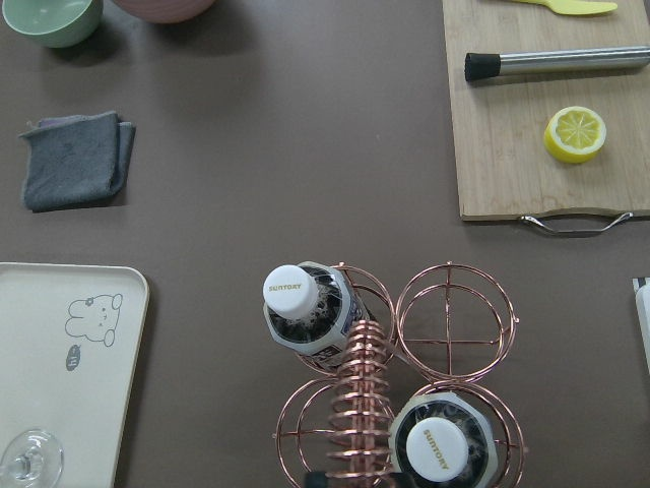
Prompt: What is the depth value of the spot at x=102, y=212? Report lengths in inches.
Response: 22.8 inches

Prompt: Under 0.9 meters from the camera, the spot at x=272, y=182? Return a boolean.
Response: true

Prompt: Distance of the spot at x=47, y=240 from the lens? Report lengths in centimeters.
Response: 57.6 centimeters

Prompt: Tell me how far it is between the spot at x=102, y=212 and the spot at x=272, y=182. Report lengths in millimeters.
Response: 214 millimeters

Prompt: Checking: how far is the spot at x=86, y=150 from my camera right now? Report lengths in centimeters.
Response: 60.0 centimeters

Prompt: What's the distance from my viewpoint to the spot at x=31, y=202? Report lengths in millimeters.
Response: 583 millimeters

